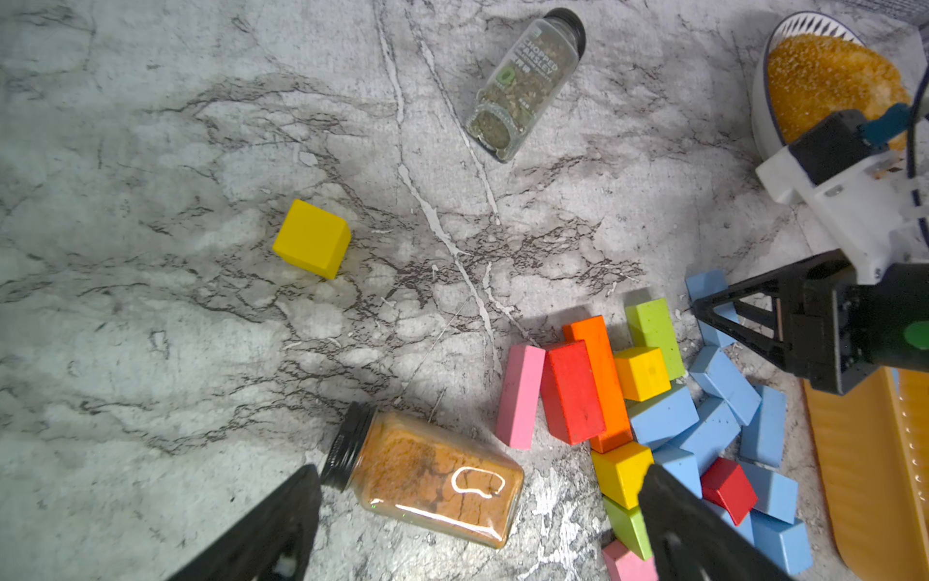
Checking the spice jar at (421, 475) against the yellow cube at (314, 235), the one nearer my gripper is the spice jar.
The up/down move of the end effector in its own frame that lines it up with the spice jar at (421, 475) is 0.063 m down.
